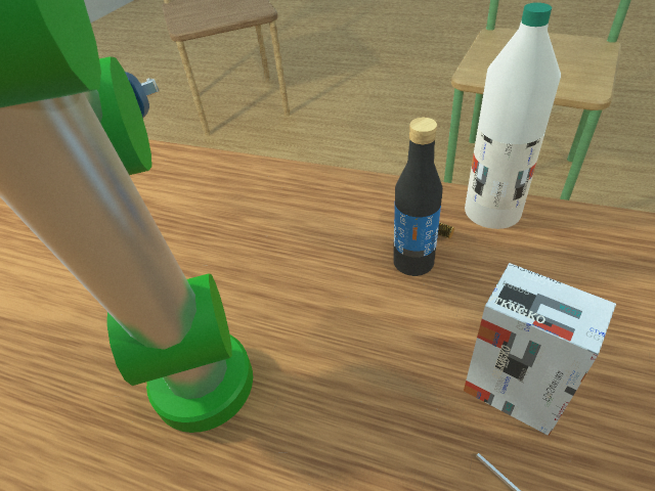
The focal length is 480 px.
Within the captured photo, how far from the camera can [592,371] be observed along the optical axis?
565 mm

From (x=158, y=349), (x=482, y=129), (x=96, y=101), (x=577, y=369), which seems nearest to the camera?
(x=96, y=101)

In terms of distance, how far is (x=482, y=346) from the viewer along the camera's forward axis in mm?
484

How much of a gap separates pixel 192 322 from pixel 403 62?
7.779ft

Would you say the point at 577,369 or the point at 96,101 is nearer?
the point at 96,101

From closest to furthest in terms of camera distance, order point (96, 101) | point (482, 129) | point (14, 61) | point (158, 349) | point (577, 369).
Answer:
point (14, 61)
point (96, 101)
point (577, 369)
point (158, 349)
point (482, 129)

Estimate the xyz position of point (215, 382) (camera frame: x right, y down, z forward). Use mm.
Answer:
(-128, 156, 546)

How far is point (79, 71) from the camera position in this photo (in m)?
0.218

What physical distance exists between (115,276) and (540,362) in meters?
0.378

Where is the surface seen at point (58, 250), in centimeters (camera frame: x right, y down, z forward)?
(-17.8, 0.3, 31.6)

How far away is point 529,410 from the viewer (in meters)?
0.508

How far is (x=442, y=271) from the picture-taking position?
2.264ft

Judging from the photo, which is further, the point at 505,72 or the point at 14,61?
the point at 505,72

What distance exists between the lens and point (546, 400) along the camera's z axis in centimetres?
48.0

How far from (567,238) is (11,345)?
81.1 centimetres

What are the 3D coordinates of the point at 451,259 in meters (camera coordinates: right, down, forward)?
(0.183, 0.020, 0.705)

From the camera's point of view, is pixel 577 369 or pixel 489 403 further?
pixel 489 403

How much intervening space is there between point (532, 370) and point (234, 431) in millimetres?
331

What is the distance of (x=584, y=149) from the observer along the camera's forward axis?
54.85 inches

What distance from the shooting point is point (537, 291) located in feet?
1.471

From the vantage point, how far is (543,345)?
0.430m

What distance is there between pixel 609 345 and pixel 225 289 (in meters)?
0.511

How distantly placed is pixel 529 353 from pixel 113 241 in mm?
372
